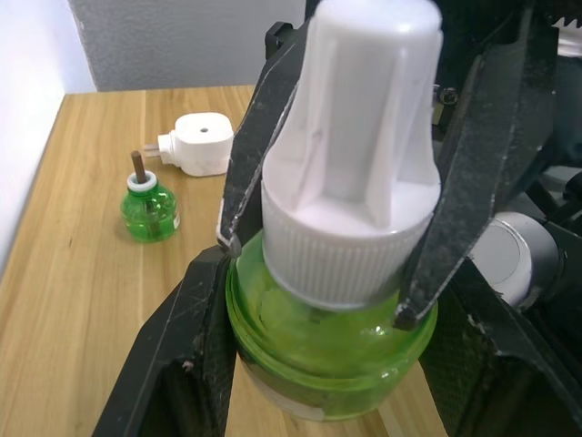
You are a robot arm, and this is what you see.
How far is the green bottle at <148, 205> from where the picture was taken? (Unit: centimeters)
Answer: Roughly 26.3 cm.
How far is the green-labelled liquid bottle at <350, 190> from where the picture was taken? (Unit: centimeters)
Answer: Roughly 5.3 cm.
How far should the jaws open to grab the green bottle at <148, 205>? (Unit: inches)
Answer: Roughly 1.6 in.
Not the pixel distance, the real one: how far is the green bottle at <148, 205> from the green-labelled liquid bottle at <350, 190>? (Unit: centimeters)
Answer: Roughly 23.9 cm.
